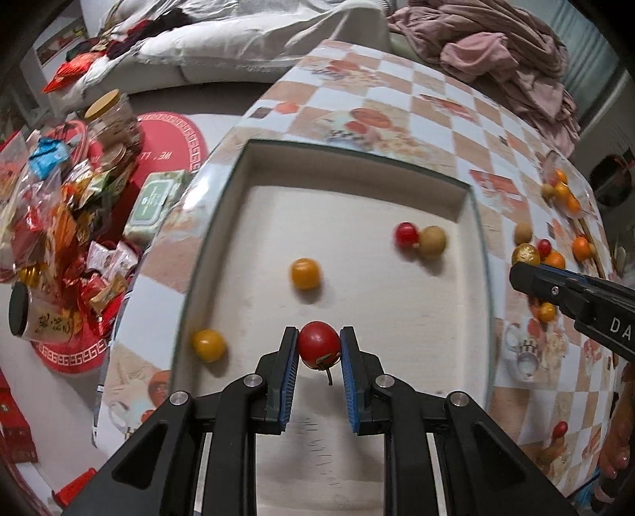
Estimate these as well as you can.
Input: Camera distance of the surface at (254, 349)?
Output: approximately 156 millimetres
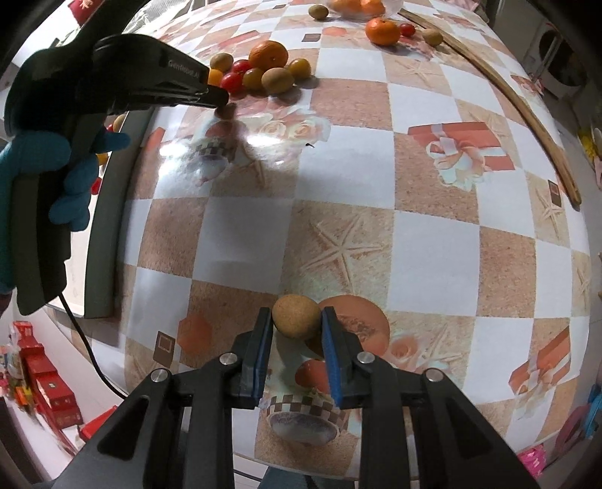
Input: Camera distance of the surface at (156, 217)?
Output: approximately 172 millimetres
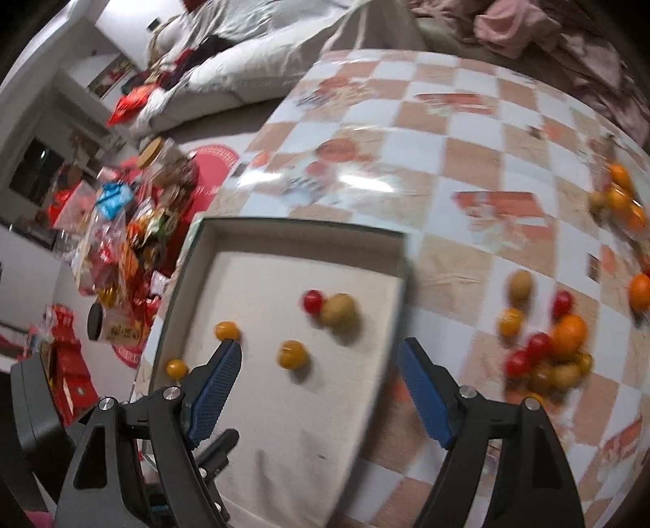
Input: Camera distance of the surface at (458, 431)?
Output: approximately 57 millimetres
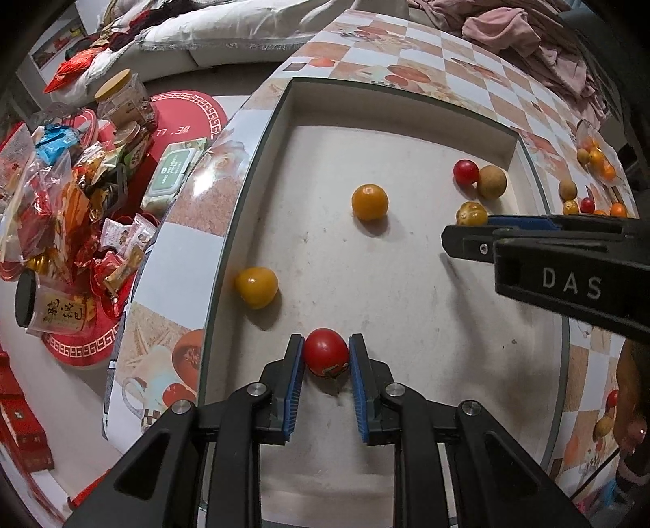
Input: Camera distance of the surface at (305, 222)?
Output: approximately 150 millimetres
